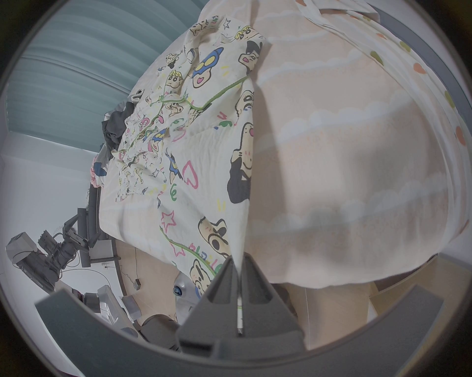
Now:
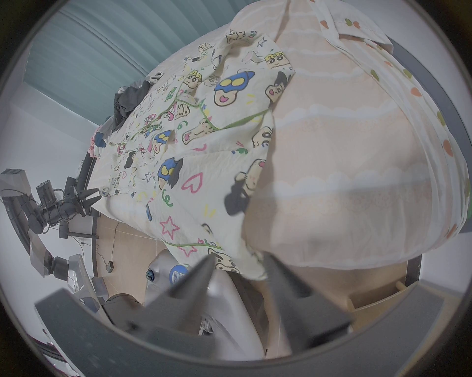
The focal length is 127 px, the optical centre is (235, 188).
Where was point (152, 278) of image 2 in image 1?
[179, 293]
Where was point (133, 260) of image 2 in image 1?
[158, 275]
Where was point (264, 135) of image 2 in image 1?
moved
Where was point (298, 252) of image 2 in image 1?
[311, 278]
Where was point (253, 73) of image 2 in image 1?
moved
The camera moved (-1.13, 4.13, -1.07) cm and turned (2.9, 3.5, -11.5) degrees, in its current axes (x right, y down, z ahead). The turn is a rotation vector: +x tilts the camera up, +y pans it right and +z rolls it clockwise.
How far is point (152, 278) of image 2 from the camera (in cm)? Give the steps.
In image 1: (179, 293)
Lens distortion: too large to triangulate
Depth ≈ 35.5 cm
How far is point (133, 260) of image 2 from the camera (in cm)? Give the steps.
In image 1: (158, 275)
Lens distortion: too large to triangulate
Depth ≈ 87.0 cm
